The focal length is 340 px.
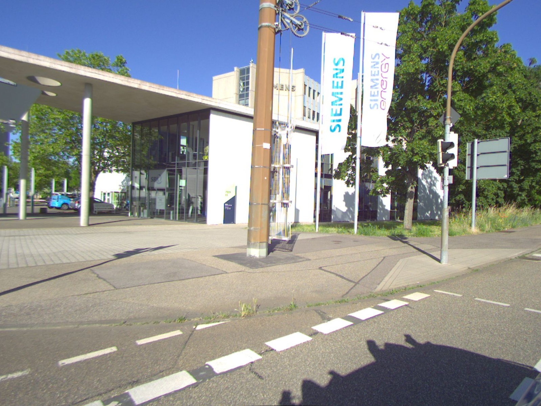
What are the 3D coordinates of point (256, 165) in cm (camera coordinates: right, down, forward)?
(-33, -89, 836)

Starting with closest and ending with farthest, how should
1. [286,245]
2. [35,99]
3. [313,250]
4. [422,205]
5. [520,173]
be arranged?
1. [35,99]
2. [313,250]
3. [286,245]
4. [520,173]
5. [422,205]

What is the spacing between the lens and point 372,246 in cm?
1008

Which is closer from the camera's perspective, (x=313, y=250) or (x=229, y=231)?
(x=313, y=250)

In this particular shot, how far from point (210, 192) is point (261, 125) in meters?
15.5

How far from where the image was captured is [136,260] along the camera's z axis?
26.6 feet

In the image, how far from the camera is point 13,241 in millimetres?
12376

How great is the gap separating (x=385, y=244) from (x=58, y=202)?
35958 mm

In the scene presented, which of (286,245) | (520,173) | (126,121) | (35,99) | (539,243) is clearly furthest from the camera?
(126,121)

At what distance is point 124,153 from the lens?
105ft

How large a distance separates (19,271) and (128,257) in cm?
208

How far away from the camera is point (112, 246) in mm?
10819

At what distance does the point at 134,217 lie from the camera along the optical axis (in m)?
25.9

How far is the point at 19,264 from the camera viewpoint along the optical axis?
771 cm

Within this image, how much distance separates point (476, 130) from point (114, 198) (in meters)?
46.7

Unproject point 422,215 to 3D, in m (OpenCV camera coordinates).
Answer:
(18.82, 1.42, 40.60)

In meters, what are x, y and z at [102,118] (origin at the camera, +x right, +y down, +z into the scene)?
(-14.17, -6.84, 29.13)

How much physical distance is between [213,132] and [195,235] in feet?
35.6

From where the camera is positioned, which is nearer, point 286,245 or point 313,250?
point 313,250

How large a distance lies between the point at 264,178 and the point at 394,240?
5.72 metres

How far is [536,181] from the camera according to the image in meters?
22.3

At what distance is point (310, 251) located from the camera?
30.2 ft

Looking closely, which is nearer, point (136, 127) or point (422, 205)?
point (136, 127)
